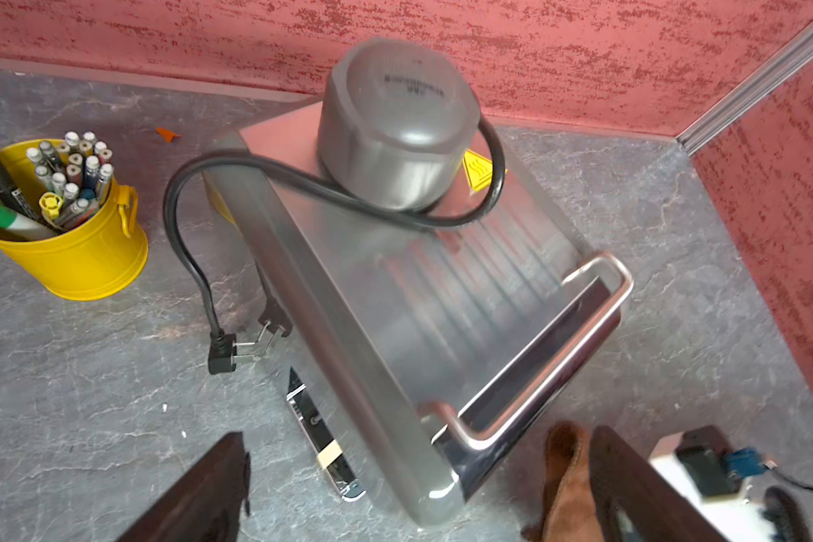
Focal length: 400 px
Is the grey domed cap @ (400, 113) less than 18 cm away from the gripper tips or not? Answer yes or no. Yes.
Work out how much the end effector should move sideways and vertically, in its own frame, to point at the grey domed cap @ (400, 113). Left 0.7 cm, up 5.0 cm.
